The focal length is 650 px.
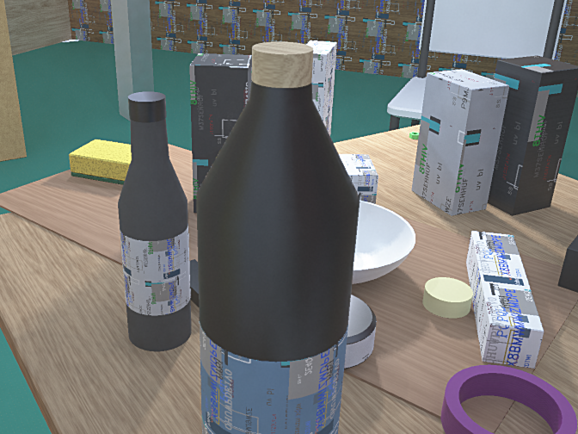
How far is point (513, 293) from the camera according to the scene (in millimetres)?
632

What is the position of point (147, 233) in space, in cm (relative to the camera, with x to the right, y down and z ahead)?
(-11.9, 1.4, 54.3)

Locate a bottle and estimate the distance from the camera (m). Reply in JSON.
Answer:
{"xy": [154, 233], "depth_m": 0.544}

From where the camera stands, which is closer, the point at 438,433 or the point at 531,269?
the point at 438,433

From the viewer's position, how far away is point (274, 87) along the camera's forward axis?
12.34 inches

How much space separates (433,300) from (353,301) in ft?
0.31

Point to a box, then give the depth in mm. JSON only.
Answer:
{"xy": [502, 301], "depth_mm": 618}

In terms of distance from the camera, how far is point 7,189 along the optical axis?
2.42m

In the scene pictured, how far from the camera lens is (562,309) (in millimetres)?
687

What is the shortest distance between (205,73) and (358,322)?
0.36 m

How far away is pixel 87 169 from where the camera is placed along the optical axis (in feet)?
3.07

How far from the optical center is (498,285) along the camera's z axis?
0.64m

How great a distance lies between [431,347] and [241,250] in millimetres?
350

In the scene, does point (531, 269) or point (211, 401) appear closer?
point (211, 401)

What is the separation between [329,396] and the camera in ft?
1.24

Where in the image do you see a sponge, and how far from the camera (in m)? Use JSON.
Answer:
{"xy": [101, 161], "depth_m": 0.922}

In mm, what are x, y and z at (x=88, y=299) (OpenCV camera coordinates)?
(-208, 85, 669)

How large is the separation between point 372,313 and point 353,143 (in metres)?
0.57

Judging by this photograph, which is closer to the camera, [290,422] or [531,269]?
[290,422]

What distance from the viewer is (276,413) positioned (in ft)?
1.20
